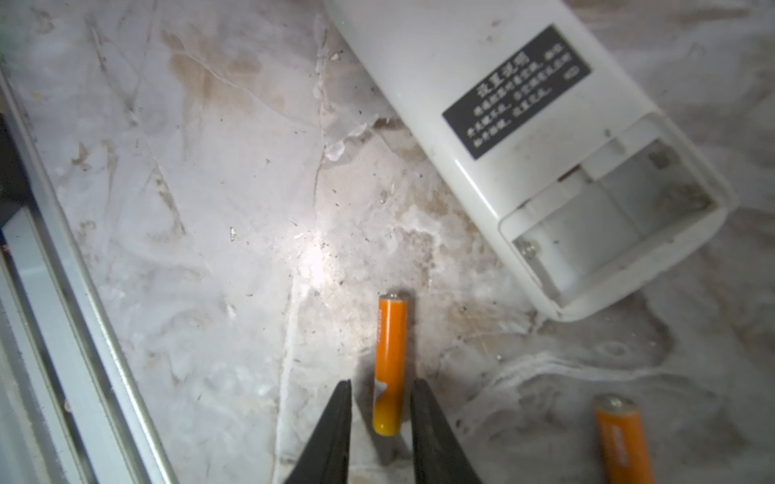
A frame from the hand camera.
(1) To grasp the label at <545, 69>, what opening width is needed?
Solution: About 1.7 centimeters.
(2) Let me check the distance from the label at <545, 69> to the battery at <391, 321>.
Solution: About 8.4 centimeters.
